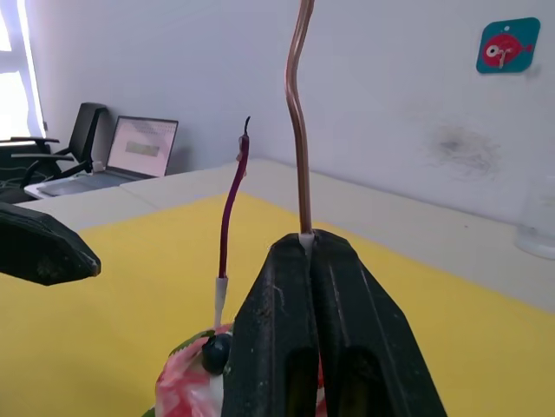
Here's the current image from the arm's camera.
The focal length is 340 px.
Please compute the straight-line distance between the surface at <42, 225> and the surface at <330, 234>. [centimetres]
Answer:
About 11.4 cm, straight-line.
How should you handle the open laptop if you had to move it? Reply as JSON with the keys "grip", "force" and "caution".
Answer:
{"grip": "support the base from both sides", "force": "gentle", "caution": "avoid pulling or pressing on the screen"}
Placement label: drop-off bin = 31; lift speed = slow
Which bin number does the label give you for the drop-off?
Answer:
31
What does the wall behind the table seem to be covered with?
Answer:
Pale paint
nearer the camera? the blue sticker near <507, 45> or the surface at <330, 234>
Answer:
The surface at <330, 234> sits closer.
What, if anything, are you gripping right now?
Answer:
A copper-coloured wire or cord
